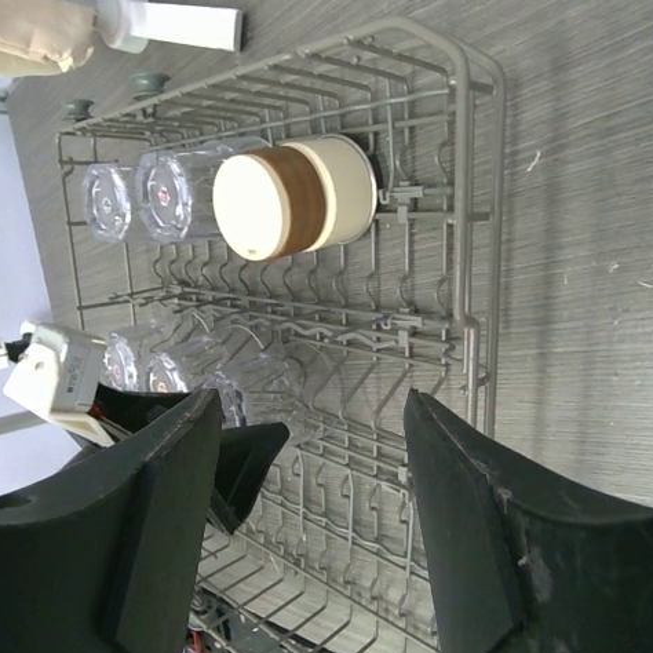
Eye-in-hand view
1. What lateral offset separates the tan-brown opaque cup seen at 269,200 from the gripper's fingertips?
2.7 centimeters to the left
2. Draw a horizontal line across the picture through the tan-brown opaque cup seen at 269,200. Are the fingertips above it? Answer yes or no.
no
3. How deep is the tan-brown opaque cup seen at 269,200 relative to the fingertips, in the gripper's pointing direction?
18.0 centimeters
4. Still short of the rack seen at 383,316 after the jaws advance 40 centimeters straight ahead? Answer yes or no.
no
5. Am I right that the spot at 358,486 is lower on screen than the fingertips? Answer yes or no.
yes
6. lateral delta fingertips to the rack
4.7 centimeters to the right
